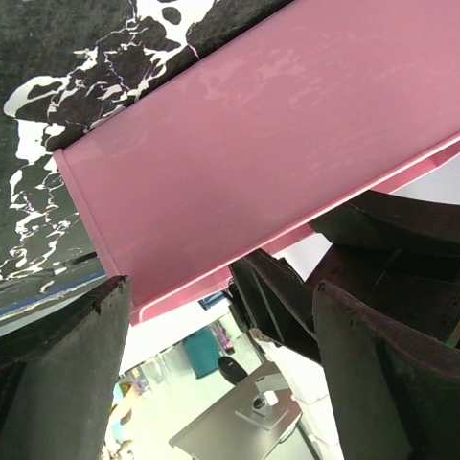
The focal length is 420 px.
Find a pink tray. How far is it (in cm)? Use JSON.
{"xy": [361, 86], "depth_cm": 13.9}
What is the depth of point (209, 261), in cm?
14.6
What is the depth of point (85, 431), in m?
0.102
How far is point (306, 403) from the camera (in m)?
0.464
